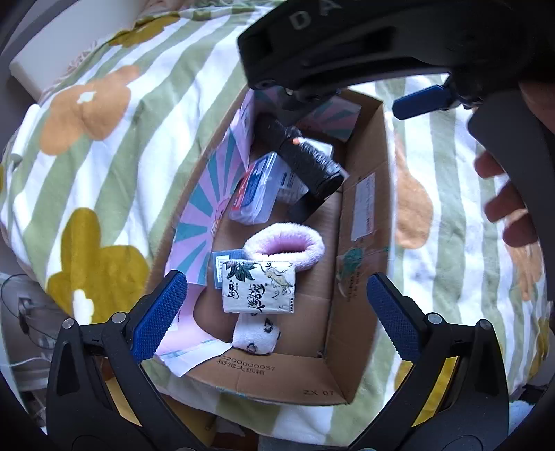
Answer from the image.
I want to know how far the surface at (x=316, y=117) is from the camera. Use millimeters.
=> 270 mm
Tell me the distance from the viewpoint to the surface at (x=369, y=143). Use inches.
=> 9 in
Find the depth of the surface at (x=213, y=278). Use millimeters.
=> 225 mm
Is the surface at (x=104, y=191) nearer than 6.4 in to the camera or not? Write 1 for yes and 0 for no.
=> 0
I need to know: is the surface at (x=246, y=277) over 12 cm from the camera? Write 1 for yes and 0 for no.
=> 1
